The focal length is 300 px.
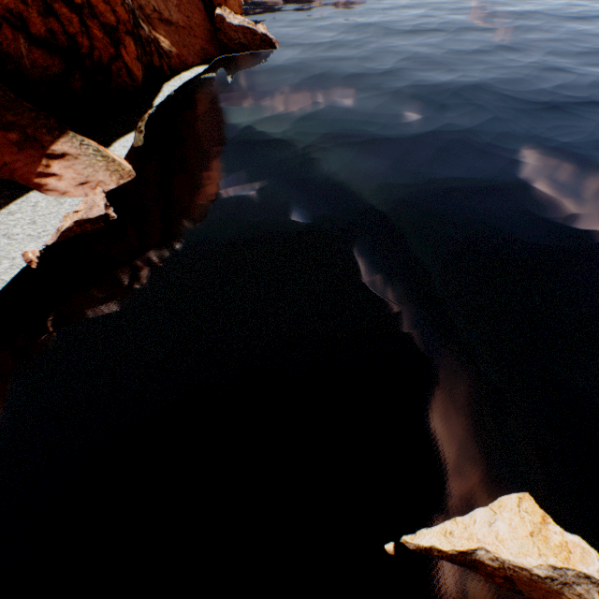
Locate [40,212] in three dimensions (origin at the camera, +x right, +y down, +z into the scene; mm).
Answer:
(-10342, -3460, 11969)

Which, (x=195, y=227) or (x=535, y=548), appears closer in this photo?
(x=535, y=548)

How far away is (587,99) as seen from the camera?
1892cm

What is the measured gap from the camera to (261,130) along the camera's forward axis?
1695cm

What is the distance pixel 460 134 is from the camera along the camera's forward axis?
16.3m

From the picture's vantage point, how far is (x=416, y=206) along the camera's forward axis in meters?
12.4

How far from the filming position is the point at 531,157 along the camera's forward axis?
48.2 feet

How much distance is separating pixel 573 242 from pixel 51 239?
64.0 feet

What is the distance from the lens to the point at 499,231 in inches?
447

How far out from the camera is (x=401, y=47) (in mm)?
27047

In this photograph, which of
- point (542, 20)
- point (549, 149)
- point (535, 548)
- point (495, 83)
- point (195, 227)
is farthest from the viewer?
point (542, 20)

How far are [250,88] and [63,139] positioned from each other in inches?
516

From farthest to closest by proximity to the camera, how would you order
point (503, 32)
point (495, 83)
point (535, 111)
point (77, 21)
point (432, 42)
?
point (503, 32), point (432, 42), point (495, 83), point (535, 111), point (77, 21)

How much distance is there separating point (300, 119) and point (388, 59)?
1376 cm

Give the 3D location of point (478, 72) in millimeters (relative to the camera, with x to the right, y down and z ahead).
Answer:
(13418, -16992, 22422)

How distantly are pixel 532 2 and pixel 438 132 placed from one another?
43.4m

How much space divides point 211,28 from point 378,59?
1463 cm

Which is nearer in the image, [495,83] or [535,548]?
[535,548]

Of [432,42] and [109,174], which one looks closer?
[109,174]

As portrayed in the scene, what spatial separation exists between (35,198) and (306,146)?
1237 centimetres

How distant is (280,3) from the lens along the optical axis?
1638 inches

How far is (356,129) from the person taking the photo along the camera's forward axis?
16859 mm

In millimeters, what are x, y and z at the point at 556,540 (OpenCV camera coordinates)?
(4530, 4250, 5281)
